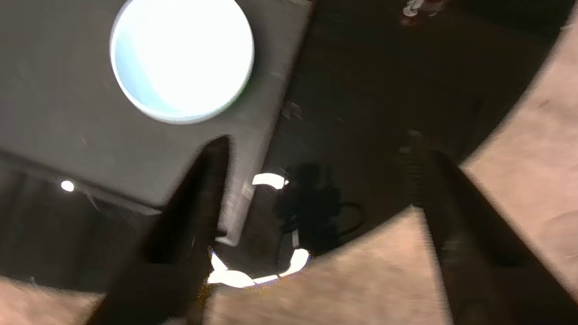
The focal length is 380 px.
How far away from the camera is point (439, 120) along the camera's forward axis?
0.362m

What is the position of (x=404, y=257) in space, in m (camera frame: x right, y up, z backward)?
(0.239, -0.198, -0.787)

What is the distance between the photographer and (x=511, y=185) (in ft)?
2.566

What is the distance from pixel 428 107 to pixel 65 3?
381mm

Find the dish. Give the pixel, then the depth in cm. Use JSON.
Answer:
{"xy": [182, 50], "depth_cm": 36.1}

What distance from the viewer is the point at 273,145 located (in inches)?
14.72

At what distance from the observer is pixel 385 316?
2.565 ft

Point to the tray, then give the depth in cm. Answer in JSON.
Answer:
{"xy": [18, 66], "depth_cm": 38.6}

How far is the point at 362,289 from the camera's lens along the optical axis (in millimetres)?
790

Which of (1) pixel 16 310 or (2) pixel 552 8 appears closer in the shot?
(2) pixel 552 8

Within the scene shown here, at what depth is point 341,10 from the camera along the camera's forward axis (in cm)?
37.7

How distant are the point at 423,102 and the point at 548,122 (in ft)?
1.931

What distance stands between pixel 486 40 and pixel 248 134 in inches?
9.70

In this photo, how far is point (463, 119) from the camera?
35.9cm

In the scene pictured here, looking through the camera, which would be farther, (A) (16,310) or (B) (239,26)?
(A) (16,310)

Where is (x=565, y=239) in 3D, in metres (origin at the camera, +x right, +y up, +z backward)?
(0.568, -0.158, -0.771)

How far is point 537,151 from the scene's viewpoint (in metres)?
0.782

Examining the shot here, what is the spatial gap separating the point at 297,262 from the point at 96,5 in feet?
1.078
